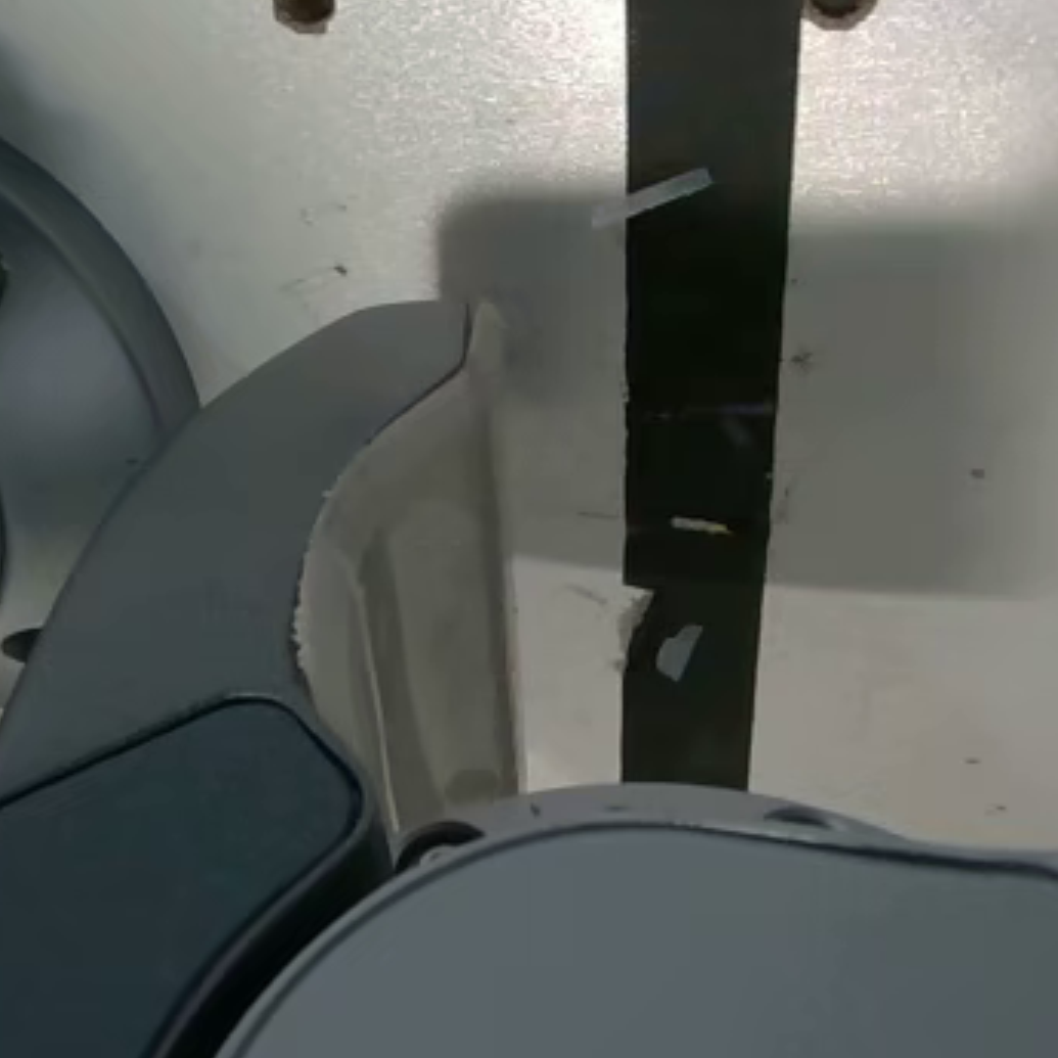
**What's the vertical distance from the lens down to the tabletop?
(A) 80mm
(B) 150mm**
(B) 150mm

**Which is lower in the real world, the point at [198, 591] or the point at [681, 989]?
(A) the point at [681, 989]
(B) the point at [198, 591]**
(B) the point at [198, 591]

